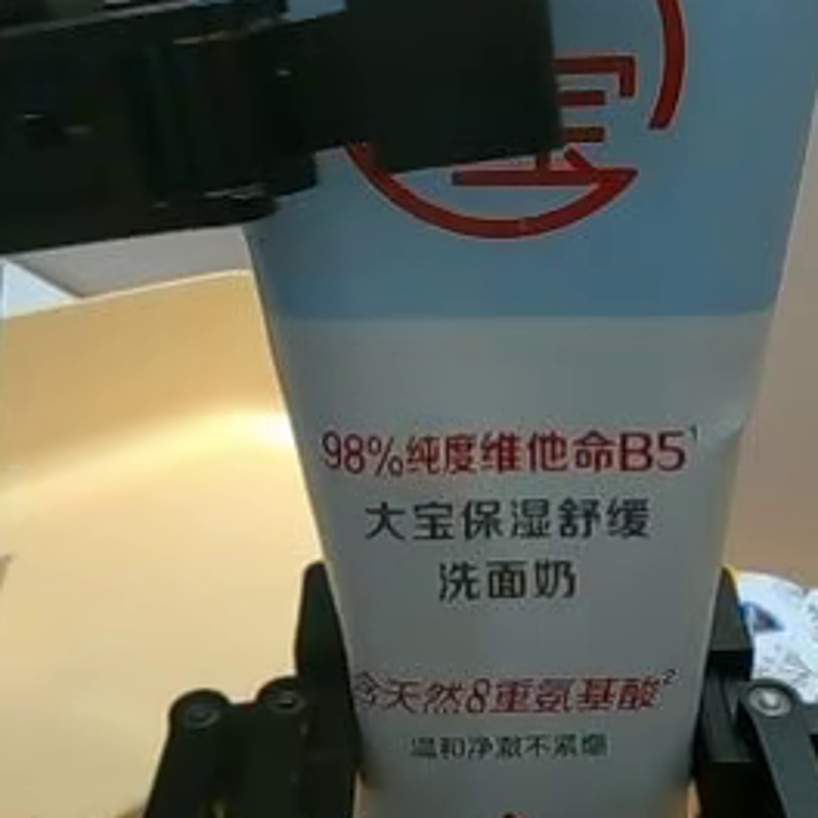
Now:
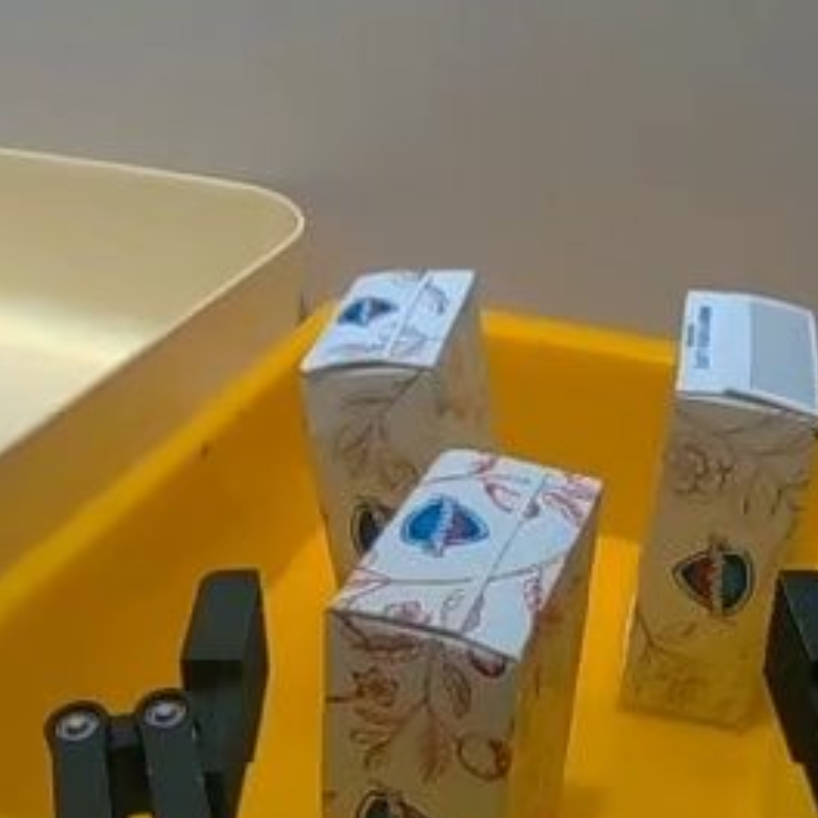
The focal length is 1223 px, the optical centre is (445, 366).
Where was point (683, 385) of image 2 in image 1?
out of view
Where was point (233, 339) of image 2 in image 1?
hidden
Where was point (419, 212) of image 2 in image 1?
[786, 483]
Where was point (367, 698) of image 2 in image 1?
out of view
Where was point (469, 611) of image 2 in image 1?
out of view
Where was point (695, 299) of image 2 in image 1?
out of view
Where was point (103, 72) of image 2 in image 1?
hidden
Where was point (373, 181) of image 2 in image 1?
[748, 442]
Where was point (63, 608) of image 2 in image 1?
out of view
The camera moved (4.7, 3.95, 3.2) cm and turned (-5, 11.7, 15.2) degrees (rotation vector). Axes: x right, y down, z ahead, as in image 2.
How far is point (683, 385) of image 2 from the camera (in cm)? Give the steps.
In image 1: out of view, so can't triangulate
Depth by eye ≈ 28.4 cm
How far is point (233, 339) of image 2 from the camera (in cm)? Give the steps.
In image 1: hidden, so can't triangulate
Depth by eye ≈ 40.5 cm
